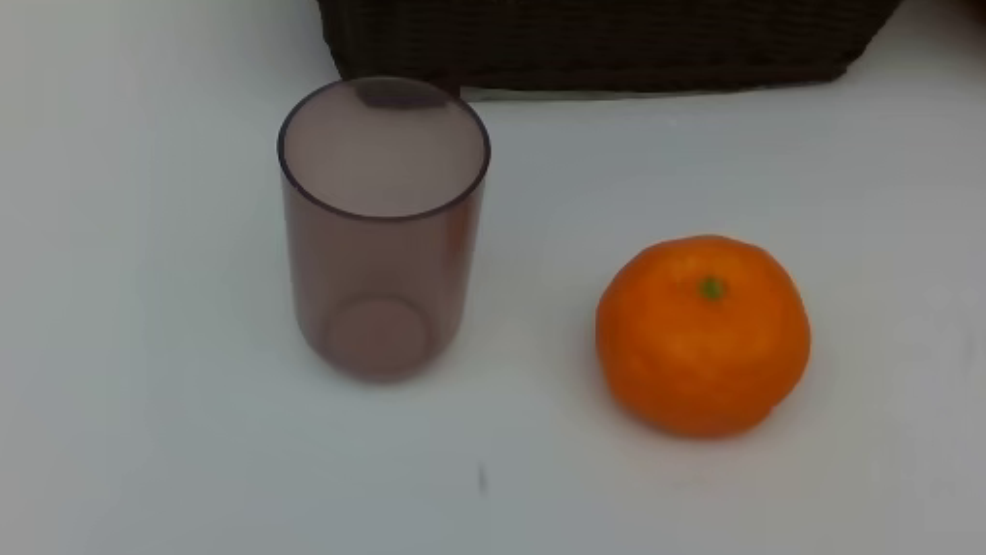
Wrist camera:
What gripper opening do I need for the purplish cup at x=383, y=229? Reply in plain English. Just about 6.4 cm.
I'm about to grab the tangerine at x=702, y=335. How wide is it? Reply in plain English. About 7.2 cm across.
